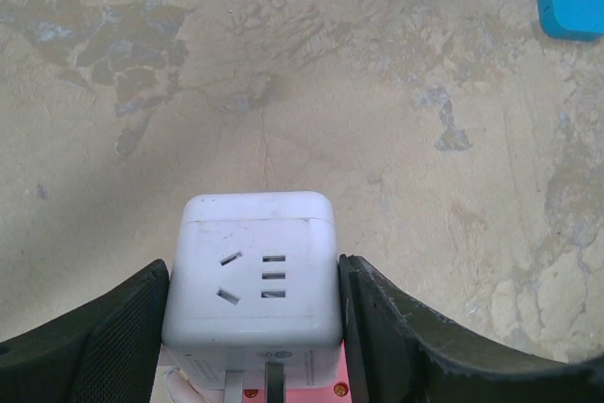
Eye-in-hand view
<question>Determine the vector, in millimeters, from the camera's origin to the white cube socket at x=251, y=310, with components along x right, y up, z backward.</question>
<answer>[-10, -35, -131]</answer>
